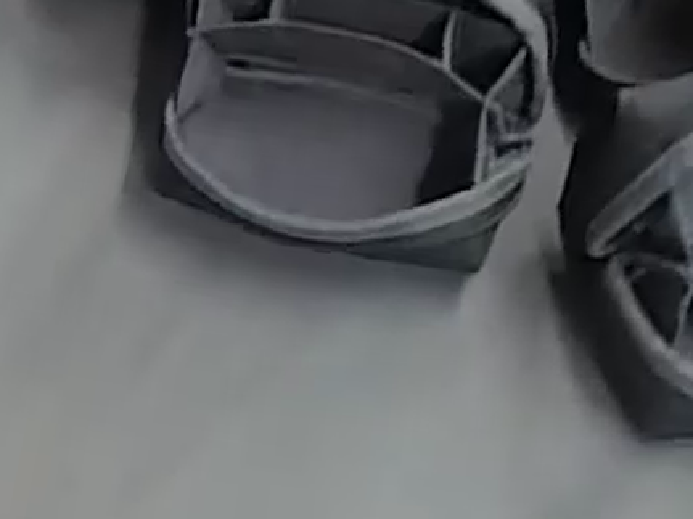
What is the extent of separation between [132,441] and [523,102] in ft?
0.77

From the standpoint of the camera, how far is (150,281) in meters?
0.56

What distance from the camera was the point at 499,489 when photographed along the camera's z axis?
49.5 cm

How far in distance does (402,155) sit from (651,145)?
0.390 ft

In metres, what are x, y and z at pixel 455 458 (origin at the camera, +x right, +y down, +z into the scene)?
(0.043, 0.080, 0.500)

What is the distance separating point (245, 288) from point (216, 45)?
0.12 meters

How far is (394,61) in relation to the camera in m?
0.58

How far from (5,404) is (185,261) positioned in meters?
0.11

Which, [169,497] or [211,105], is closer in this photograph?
[169,497]

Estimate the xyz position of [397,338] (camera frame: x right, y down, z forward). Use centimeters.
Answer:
(2.1, 3.4, 53.7)

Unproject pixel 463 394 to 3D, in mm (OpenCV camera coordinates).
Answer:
(48, 57, 521)

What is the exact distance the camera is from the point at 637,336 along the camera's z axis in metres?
0.50

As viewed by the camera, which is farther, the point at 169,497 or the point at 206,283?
the point at 206,283

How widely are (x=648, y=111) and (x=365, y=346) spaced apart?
0.15 meters

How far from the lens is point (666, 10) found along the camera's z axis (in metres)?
0.69

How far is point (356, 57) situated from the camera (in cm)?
58.0

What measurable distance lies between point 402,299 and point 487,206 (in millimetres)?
60

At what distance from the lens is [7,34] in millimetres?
708

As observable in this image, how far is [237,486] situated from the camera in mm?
487

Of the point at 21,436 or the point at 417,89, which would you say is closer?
the point at 21,436

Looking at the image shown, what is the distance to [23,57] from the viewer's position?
69.6cm
